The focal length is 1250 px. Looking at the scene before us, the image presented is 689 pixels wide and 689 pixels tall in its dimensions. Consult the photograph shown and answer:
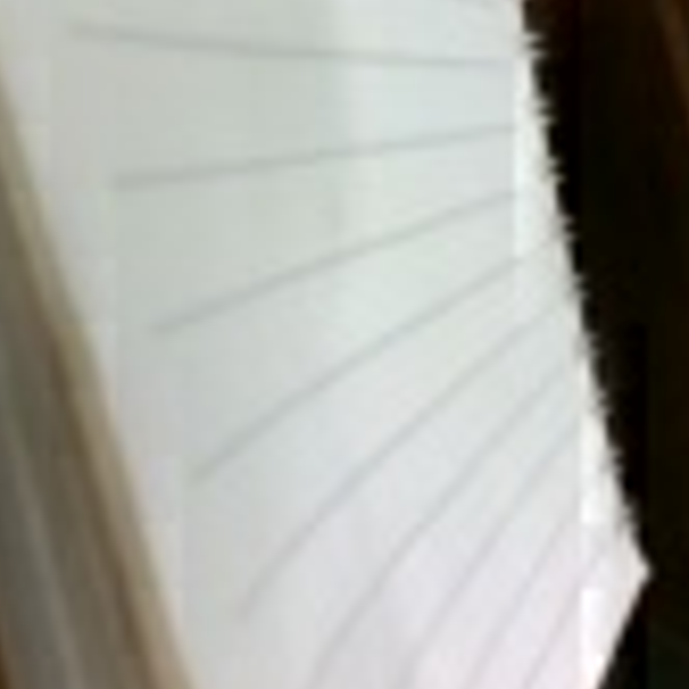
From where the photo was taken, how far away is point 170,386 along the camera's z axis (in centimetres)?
7.0

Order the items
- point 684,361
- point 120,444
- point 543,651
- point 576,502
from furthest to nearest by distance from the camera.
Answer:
point 684,361
point 576,502
point 543,651
point 120,444

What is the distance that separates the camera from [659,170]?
26.2cm

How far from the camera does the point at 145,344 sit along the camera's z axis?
6.9 cm

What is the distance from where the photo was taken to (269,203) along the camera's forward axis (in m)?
0.089

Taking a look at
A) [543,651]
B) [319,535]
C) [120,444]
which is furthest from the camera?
[543,651]

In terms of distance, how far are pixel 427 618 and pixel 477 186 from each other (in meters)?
0.057

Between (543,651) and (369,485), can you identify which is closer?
(369,485)

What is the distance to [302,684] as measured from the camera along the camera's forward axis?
0.257 feet

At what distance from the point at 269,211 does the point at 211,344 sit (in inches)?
0.62

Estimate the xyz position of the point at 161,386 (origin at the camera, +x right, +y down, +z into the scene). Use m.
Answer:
(-0.010, 0.002, 0.070)

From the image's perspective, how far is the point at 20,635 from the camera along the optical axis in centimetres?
6.3

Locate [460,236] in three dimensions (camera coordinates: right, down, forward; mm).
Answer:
(12, -11, 132)

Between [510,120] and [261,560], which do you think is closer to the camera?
[261,560]

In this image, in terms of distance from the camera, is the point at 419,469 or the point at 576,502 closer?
the point at 419,469

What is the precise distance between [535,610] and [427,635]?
0.034m

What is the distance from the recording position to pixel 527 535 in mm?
136

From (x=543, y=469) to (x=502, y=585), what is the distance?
0.026 metres

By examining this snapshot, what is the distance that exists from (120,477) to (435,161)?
0.243 ft

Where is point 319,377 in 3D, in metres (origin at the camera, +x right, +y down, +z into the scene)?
(-0.002, 0.002, 0.091)

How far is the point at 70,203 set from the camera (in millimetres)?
65

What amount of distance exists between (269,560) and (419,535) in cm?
2.9

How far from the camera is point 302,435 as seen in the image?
0.285 ft
